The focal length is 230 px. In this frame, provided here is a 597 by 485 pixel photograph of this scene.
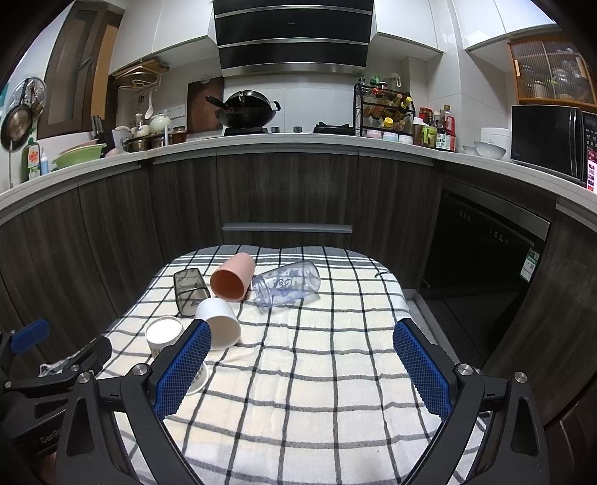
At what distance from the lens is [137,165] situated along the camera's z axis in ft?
2.596

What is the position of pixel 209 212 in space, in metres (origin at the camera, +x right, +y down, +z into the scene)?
(-0.421, -0.200, 0.978)

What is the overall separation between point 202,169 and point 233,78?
0.823m

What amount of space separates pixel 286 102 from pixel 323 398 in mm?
1511

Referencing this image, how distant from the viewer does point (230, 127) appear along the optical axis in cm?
102.6

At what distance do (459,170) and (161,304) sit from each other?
1.068 m

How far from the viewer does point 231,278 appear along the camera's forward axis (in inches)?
17.71

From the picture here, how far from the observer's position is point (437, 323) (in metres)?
0.901

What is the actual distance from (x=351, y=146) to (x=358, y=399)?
0.873 m

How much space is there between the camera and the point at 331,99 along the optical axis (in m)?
1.201

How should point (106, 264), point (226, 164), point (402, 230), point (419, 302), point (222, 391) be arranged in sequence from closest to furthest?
point (222, 391) → point (106, 264) → point (226, 164) → point (402, 230) → point (419, 302)

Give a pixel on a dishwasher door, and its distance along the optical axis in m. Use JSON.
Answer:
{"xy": [485, 254], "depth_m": 0.595}

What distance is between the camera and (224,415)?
0.221 meters

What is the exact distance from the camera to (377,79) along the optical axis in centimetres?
103.1

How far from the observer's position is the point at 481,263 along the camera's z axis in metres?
0.619

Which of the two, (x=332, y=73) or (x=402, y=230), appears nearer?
(x=402, y=230)

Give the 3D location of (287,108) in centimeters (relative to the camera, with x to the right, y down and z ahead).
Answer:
(-9.0, -93.6, 123.8)

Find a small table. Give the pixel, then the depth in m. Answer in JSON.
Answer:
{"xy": [360, 311], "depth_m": 0.419}

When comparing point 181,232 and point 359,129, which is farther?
point 359,129
